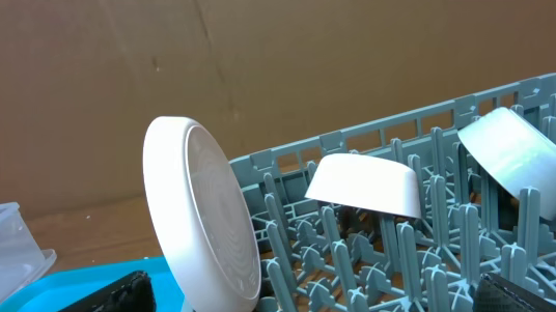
[request] Where do I need to move, side to side and up and down, to be pointing at the grey dish rack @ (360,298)? Reply in plain English.
[reply] Shift it 2.9cm right and 8.7cm down.
[request] Please say whether the small white cup @ (519,157) lies to the right of the robot's hand.
[reply] Yes.
[request] From the fingertips, how far forward (along the gripper axis) is the grey dish rack? Reply in plain English.
[reply] 8.1cm or so.
[request] How far forward of the tool tip is the small white cup @ (519,157), along the tool axis? Reply in plain English.
[reply] Still 18.5cm.
